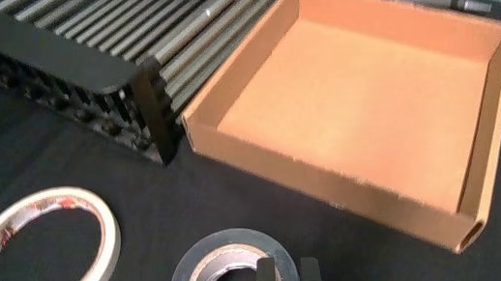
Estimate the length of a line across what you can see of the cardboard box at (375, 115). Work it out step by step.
Actual size ≈ 20.3 cm
Edge pixels: (209, 81), (500, 141)
Size in the image = √((500 − 209)² + (141 − 81)²) = 297 px
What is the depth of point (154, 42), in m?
0.375
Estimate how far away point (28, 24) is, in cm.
26.1
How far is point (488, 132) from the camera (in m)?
0.257
